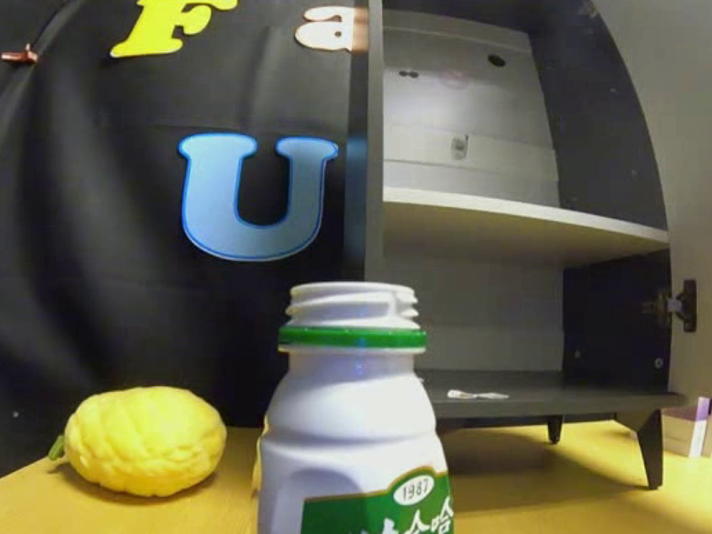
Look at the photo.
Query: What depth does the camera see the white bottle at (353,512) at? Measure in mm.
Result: 77 millimetres.
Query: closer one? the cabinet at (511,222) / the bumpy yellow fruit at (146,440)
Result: The bumpy yellow fruit.
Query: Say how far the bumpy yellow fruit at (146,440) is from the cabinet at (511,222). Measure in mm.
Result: 436 millimetres.
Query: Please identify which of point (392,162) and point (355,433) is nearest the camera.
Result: Point (355,433).
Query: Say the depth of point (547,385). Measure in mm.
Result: 458 millimetres.
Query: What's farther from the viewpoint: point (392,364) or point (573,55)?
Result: Point (573,55).
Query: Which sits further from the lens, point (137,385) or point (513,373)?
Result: Point (137,385).
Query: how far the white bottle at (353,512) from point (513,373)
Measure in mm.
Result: 569 millimetres.
